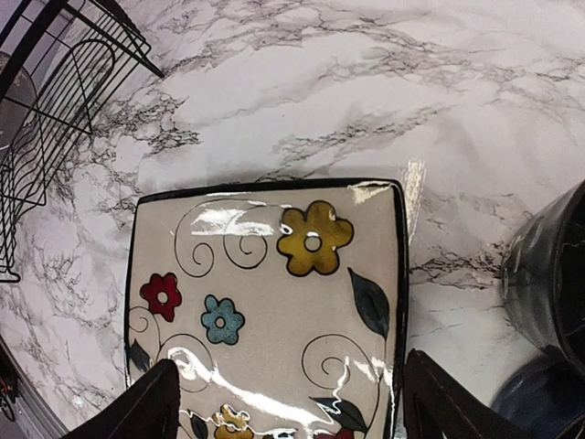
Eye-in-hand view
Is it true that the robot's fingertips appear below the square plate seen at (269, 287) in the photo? yes
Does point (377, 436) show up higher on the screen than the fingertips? no
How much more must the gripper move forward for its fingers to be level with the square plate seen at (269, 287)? 9.7 cm
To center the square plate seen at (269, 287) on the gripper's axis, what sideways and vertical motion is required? 1.0 cm to the left, 4.0 cm down
